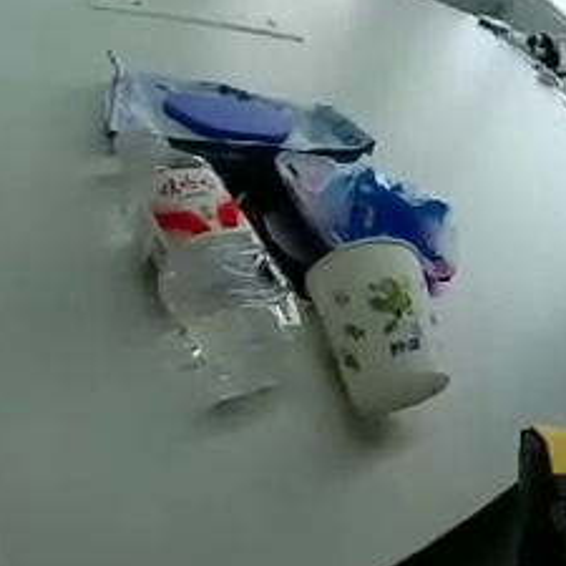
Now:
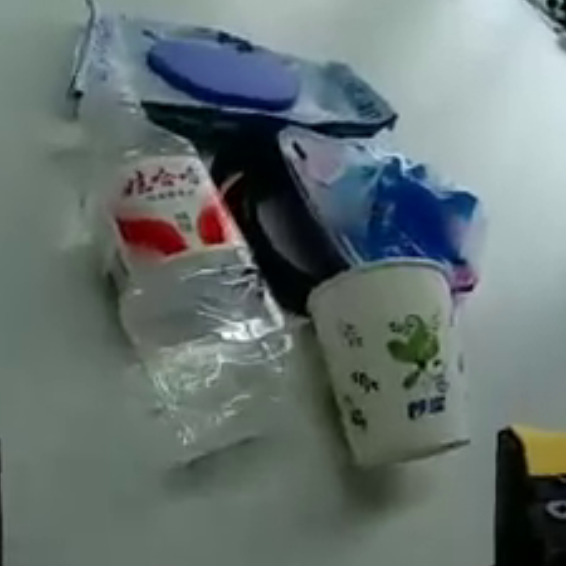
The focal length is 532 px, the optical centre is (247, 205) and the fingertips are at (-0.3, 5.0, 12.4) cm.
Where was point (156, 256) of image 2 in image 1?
[186, 237]
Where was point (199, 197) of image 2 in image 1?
[216, 196]
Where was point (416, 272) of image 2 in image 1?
[387, 248]
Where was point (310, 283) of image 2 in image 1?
[306, 266]
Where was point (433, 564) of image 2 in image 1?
[431, 496]
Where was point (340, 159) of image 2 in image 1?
[325, 173]
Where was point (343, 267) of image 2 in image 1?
[329, 250]
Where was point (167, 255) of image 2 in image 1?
[195, 235]
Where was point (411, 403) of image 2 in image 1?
[392, 344]
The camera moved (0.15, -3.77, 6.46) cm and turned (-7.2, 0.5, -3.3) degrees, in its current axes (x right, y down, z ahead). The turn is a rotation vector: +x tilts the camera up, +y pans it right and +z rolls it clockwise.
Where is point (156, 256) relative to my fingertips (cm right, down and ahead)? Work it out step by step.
Match in image 1: (186, 237)
Lens distortion: small
Without the rotation = (186, 237) rotated by (7.2, -0.5, 3.3) degrees = (181, 166)
Parallax in y = 166 - 256 = -90 px
Pixels from centre = 166 - 205 = -39 px
Depth = (focal length * move down - pixels from centre * move ahead) / parallax = (532 * (-3.77) - (-39) * 6.46) / (-90) = (-2005.64 - (-251.94)) / (-90) = -1753.7 / (-90) = 19.5 cm
Right of the camera = (x - centre x) * depth / focal length = (156 - 247) * 19.5 / 532 = -3.3 cm
Down from the camera = (y - centre y) * depth / focal length = (256 - 205) * 19.5 / 532 = 1.9 cm
From the fingertips = (right, down, depth) - fingertips = (-3.3, 1.9, 19.5) - (-0.3, 5.0, 12.4) = (-3.0, -3.1, 7.1) cm
If I closed now, would that point be between the fingertips? no
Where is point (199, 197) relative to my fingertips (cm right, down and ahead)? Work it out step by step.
Match in image 1: (216, 196)
Lens distortion: small
Without the rotation = (216, 196) rotated by (7.2, -0.5, 3.3) degrees = (214, 127)
Parallax in y = 127 - 197 = -70 px
Pixels from centre = 127 - 205 = -78 px
Depth = (focal length * move down - pixels from centre * move ahead) / parallax = (532 * (-3.77) - (-78) * 6.46) / (-70) = (-2005.64 - (-503.88)) / (-70) = -1501.76 / (-70) = 21.5 cm
Right of the camera = (x - centre x) * depth / focal length = (199 - 247) * 21.5 / 532 = -1.9 cm
Down from the camera = (y - centre y) * depth / focal length = (197 - 205) * 21.5 / 532 = -0.3 cm
From the fingertips = (right, down, depth) - fingertips = (-1.9, -0.3, 21.5) - (-0.3, 5.0, 12.4) = (-1.6, -5.3, 9.1) cm
If I closed now, would that point be between the fingertips? no
